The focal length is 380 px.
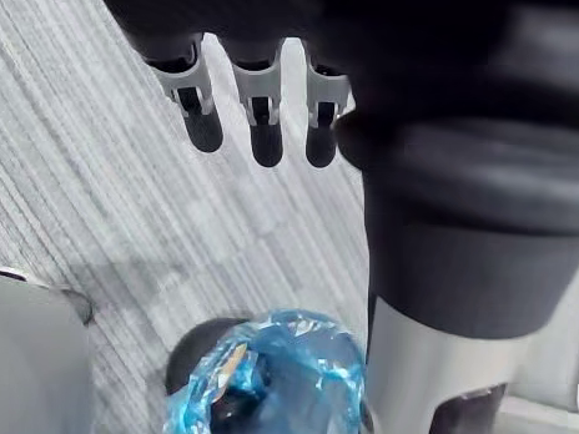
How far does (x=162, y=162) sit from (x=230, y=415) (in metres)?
0.40

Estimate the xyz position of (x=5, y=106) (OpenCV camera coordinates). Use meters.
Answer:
(-0.363, -0.143, 0.538)

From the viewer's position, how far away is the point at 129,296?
0.57m

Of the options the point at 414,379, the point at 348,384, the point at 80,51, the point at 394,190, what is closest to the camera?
the point at 394,190

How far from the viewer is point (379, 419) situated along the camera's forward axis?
10.7 cm

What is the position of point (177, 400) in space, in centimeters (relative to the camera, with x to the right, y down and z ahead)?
(-10.8, 18.2, 39.1)

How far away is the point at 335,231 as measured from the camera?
0.73m

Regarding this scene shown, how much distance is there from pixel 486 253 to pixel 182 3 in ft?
0.23

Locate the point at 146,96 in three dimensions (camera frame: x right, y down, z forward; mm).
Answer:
(-215, -184, 608)

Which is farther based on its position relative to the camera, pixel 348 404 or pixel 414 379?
pixel 348 404

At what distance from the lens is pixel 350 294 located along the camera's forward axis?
72.7 cm

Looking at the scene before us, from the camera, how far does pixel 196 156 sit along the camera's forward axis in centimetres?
63.2

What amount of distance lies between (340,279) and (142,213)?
1.185ft

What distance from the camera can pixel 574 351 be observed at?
586 millimetres

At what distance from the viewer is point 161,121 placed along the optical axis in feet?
2.01

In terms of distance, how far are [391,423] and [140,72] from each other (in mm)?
629

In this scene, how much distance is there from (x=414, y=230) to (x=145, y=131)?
60.2 cm

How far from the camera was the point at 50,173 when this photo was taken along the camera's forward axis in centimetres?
55.0

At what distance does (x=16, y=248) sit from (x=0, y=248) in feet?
0.05

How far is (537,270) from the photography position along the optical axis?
6.4cm

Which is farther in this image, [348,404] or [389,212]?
[348,404]

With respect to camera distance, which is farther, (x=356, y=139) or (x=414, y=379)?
(x=414, y=379)

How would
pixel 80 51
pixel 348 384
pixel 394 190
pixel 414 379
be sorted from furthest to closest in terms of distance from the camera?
pixel 80 51 > pixel 348 384 > pixel 414 379 > pixel 394 190
